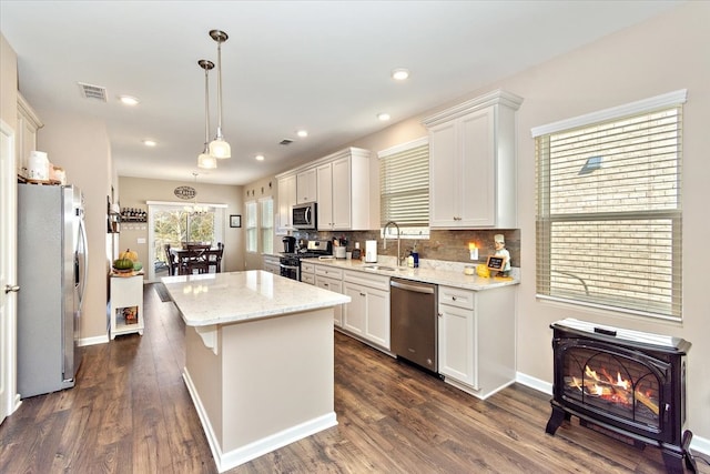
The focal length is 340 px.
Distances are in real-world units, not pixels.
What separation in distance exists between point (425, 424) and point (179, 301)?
177 centimetres

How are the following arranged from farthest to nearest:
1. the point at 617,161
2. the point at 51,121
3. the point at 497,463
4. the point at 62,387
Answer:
the point at 51,121, the point at 62,387, the point at 617,161, the point at 497,463

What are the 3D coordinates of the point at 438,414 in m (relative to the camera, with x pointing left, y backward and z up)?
(-0.59, -2.38, -1.25)

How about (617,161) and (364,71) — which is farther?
(364,71)

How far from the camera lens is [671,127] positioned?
2.08 m

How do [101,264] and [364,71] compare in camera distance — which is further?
[101,264]

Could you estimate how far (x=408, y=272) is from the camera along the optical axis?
3.37 metres

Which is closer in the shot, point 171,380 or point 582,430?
point 582,430

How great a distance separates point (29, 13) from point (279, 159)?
4.21m

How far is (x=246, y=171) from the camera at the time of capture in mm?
7328

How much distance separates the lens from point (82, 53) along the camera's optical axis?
251 centimetres

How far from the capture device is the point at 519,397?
2615 mm

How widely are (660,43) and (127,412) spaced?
4.34 metres

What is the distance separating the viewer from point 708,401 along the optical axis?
6.42 feet

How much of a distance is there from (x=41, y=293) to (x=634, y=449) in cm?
424

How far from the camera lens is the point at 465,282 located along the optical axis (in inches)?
105

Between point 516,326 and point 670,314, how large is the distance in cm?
103

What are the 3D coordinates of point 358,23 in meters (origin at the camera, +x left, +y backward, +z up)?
(-0.02, -2.16, 1.37)

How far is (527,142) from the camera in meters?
2.80

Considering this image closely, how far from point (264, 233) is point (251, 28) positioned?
21.2 feet

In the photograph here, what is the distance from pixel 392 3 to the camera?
1.98 m

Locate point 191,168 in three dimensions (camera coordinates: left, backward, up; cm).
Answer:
(342, -703, 144)

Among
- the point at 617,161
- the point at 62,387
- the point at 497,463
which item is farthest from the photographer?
the point at 62,387
